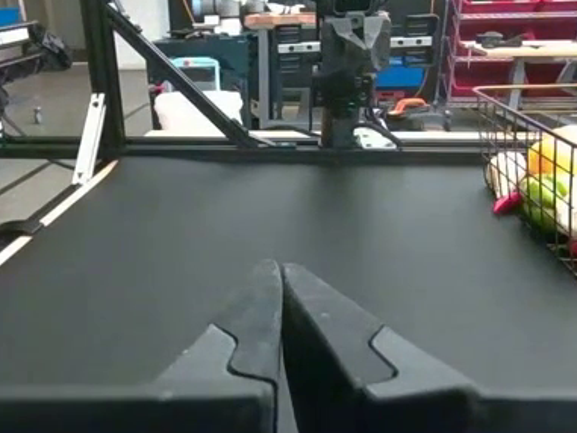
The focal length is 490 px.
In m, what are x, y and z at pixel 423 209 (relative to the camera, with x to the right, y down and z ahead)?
(0.156, -0.009, 0.599)

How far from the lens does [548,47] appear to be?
3.649 meters

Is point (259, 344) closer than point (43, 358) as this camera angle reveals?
Yes

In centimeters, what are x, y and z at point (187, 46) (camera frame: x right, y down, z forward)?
(-64.1, -107.2, 301.1)

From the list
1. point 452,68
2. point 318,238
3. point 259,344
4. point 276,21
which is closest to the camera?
point 259,344

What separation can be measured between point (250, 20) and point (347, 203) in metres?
2.714

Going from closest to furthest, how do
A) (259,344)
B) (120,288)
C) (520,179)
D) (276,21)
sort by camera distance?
1. (259,344)
2. (120,288)
3. (520,179)
4. (276,21)

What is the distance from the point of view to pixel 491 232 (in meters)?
0.545

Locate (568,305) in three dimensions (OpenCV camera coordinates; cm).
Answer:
(22.4, 7.1, 42.5)

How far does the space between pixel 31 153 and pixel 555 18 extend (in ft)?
15.291

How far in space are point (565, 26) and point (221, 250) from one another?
479.0 cm

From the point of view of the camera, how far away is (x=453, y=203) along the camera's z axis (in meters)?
0.614

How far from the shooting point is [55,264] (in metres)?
0.467

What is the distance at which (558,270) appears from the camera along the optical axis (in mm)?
475

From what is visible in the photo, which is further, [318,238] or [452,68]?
[452,68]

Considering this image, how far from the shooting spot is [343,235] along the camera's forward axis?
0.534 metres

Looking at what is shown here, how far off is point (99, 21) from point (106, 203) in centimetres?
28.4

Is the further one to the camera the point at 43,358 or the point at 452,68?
the point at 452,68

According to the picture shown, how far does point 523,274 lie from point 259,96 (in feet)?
9.606

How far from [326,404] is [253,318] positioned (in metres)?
0.016

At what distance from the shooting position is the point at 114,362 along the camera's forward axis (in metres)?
0.345

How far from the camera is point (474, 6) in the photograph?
14.254 ft

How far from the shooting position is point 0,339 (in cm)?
36.2
